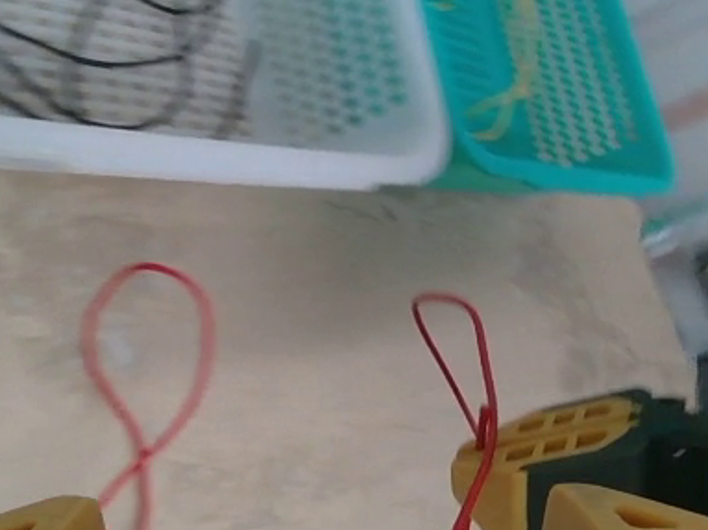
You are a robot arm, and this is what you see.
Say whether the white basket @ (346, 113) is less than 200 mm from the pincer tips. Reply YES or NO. NO.
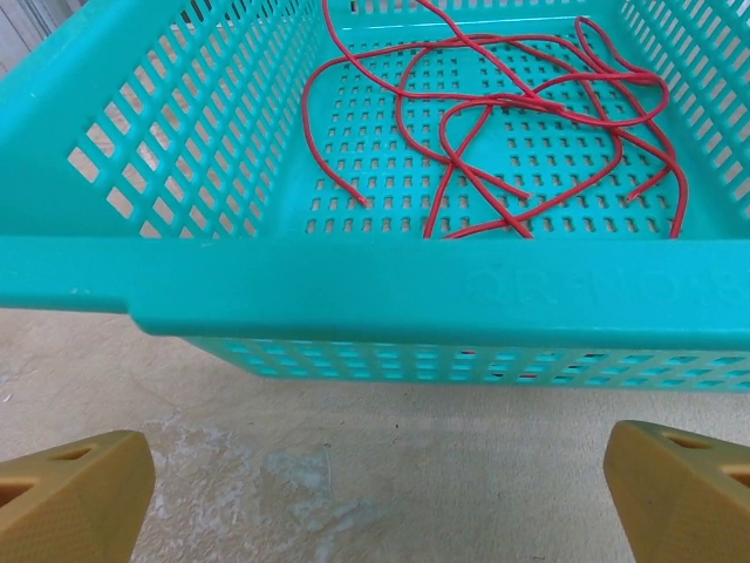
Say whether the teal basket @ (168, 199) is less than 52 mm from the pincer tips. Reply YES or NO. NO.
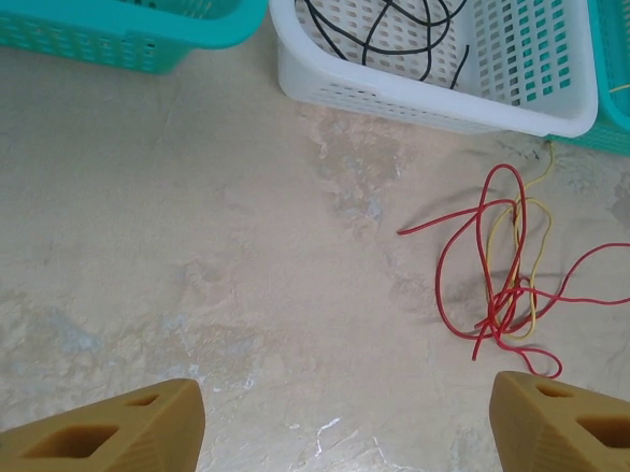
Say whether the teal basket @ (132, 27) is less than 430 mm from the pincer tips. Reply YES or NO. YES.
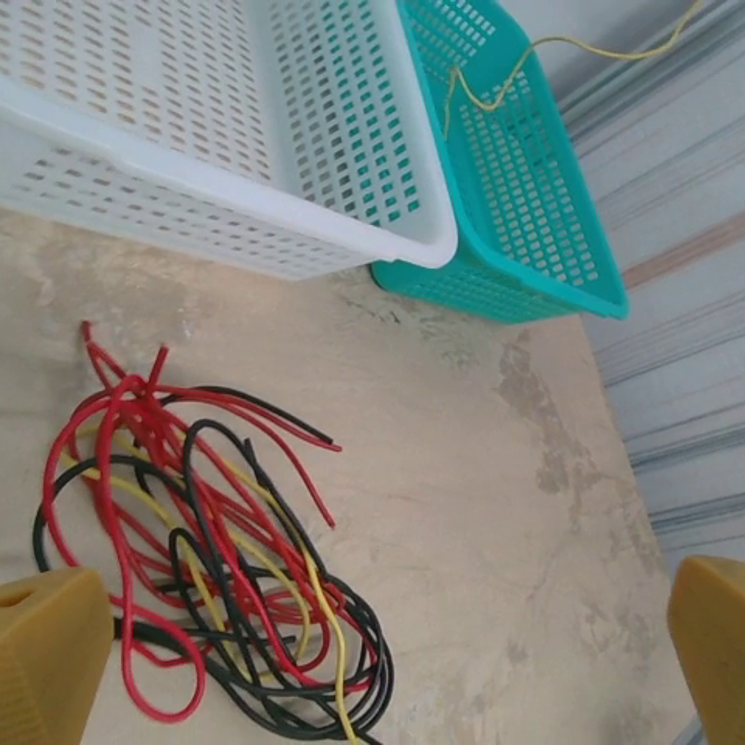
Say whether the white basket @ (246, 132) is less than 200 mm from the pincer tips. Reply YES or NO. NO.
